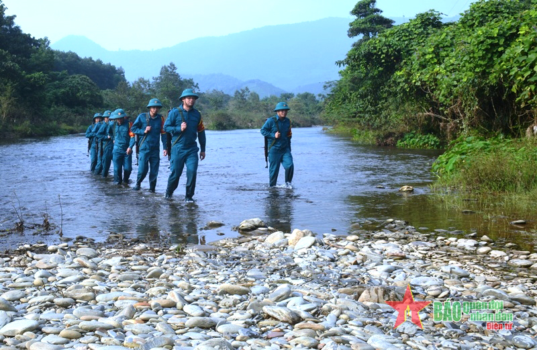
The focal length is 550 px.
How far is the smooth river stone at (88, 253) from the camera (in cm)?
648.4
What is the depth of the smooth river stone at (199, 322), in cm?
413.3
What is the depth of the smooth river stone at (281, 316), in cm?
423.8
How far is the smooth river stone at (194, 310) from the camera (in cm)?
440.6
